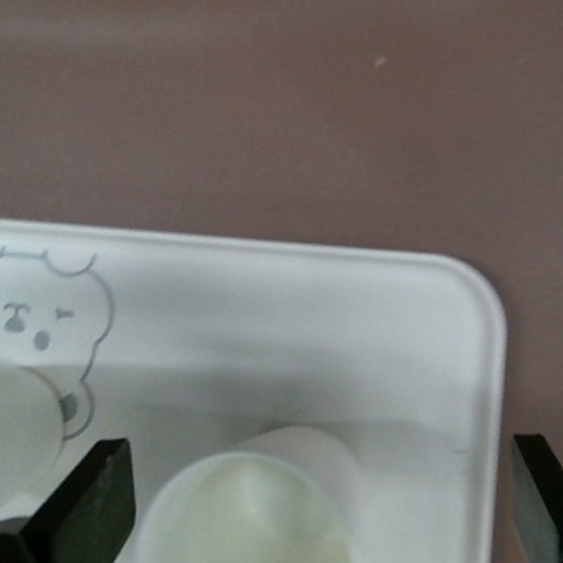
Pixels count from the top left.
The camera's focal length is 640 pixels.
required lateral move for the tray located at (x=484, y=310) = right
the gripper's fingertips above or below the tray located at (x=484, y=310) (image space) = below
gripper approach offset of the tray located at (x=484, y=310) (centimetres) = 12
